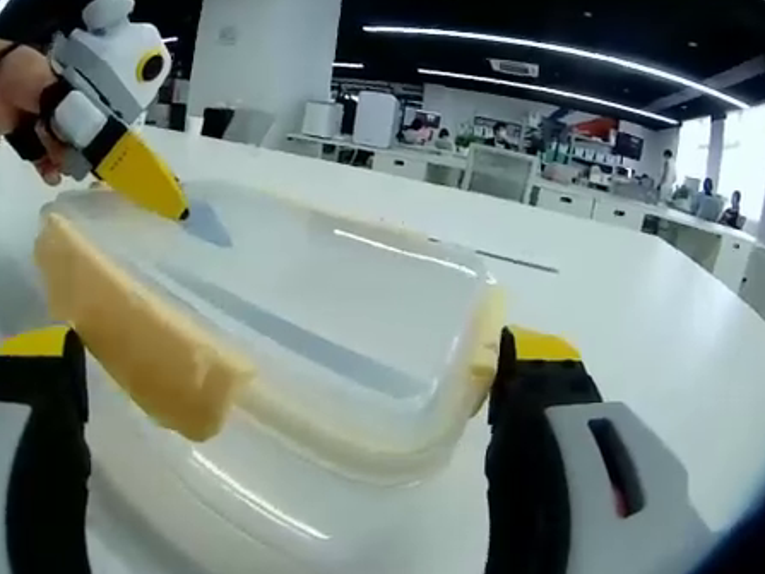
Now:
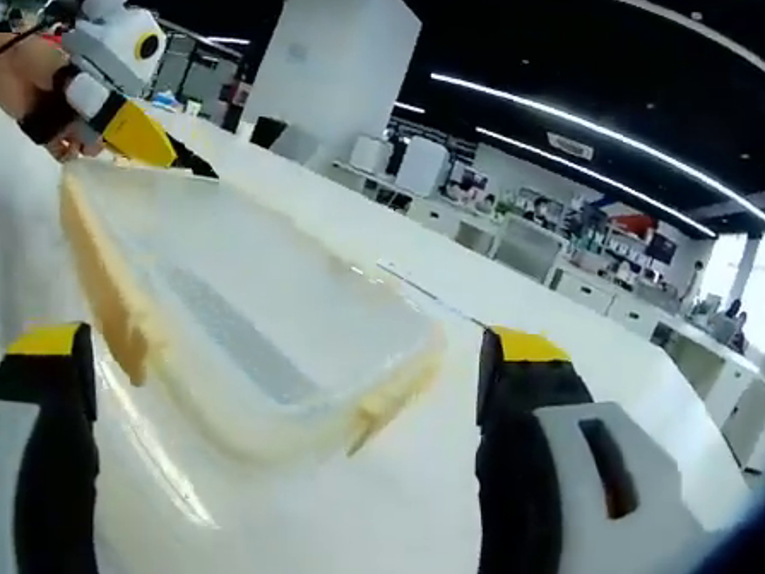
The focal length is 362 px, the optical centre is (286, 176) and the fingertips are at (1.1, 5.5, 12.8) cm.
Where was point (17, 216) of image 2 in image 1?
[1, 267]
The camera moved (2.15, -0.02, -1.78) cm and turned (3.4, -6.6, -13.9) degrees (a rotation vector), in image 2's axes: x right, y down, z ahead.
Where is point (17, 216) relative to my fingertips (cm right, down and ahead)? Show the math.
Same point in image 1: (1, 267)
Lens distortion: too large to triangulate
Depth ≈ 24.1 cm
Right of the camera ≈ -22.6 cm
Down from the camera ≈ 3.4 cm
Offset = (right, down, depth) − fingertips = (-22.6, 3.4, 24.1) − (1.1, 5.5, 12.8) = (-23.7, -2.1, 11.3) cm
Between the fingers? no
